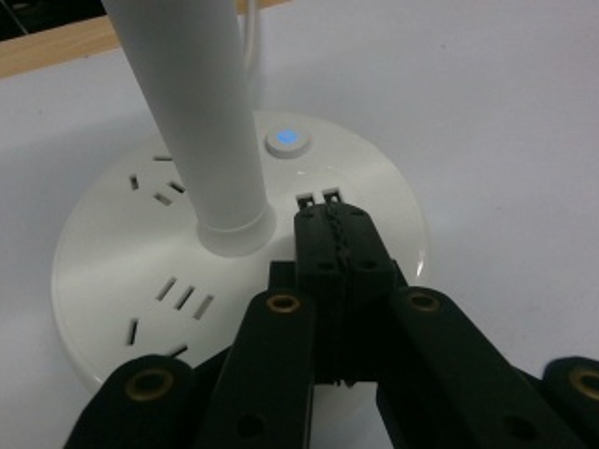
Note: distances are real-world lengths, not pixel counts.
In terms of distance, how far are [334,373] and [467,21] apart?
247 mm

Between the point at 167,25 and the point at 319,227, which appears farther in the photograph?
the point at 319,227

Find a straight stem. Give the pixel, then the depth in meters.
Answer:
(199, 120), 0.080 meters

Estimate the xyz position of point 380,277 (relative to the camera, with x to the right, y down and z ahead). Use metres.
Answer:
(0.015, 0.010, 0.076)

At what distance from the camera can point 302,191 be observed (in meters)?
0.133

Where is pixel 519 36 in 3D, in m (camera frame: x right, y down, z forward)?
(0.127, -0.108, 0.235)

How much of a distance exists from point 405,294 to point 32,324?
0.443 feet

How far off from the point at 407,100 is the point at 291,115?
78 millimetres

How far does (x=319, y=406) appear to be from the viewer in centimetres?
9.0

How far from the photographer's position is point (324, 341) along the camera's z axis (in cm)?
7.8

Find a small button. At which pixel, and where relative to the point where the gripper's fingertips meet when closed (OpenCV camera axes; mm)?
[287, 139], offset (-11, -38, 33)

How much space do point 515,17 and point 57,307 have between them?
283mm

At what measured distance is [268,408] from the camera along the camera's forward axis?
1.98 inches

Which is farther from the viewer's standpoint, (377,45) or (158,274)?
(377,45)

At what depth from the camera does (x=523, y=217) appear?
159 millimetres

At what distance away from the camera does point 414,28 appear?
0.247m

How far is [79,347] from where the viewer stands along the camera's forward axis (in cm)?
10.5

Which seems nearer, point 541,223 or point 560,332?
point 560,332

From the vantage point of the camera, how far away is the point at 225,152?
0.091 m
